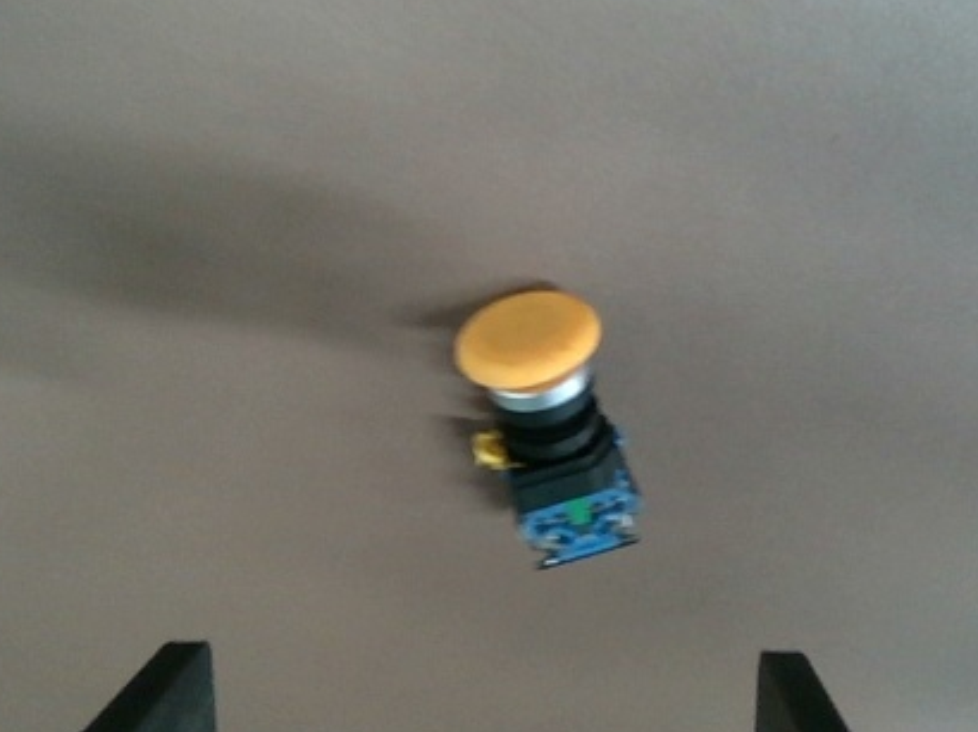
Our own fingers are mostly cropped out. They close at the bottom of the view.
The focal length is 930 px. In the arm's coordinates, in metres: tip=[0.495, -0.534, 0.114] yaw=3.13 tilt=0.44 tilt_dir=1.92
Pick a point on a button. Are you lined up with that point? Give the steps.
Button: pixel (542, 427)
Going straight down, the gripper lands at: (436, 371)
Gap right in the picture ~ 0.027 m
Gap up in the picture ~ -0.007 m
Picture right, in the arm's axes = (cos(yaw), sin(yaw)) = (cos(3.13), sin(3.13)) = (-1.000, 0.012)
Picture up, in the arm's axes = (-sin(yaw), cos(yaw)) = (-0.012, -1.000)
Move = gap right * picture right + gap up * picture up = 0.027 * (-1.000, 0.012) + (-0.007) * (-0.012, -1.000) = (-0.027, 0.007) m
Goal = tip + move = (0.495, -0.534) + (-0.027, 0.007) = (0.468, -0.527) m
Length of the move = sqrt((-0.027)**2 + 0.007**2) = 0.028 m
Lined up (within 0.02 m)? 0.028 >= 0.02, so no
